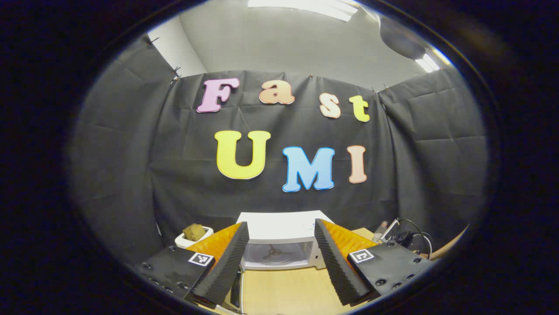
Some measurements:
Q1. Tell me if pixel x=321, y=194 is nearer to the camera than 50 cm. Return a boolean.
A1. False

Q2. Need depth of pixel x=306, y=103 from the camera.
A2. Looks like 91.8 cm.

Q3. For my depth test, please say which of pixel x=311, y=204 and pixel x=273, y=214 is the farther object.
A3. Pixel x=311, y=204 is deeper.

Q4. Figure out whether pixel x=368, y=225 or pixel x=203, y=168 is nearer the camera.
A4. I'd say pixel x=203, y=168.

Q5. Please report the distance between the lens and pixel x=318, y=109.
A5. It's roughly 93.0 cm from the lens.

